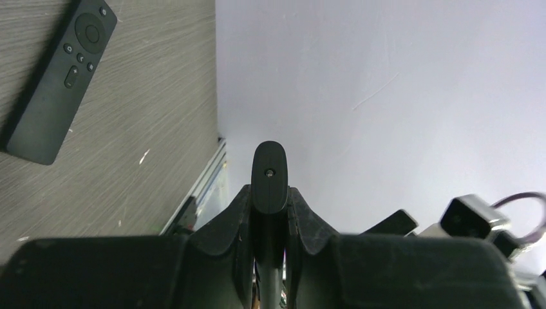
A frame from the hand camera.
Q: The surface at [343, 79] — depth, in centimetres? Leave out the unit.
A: 59.3
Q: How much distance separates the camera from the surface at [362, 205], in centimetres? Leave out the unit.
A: 76.5
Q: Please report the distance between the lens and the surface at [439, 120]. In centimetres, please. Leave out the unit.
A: 60.7
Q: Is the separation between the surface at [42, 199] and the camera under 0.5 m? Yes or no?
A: yes
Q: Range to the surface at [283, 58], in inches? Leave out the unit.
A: 23.1
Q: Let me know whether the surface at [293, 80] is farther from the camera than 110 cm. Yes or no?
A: no
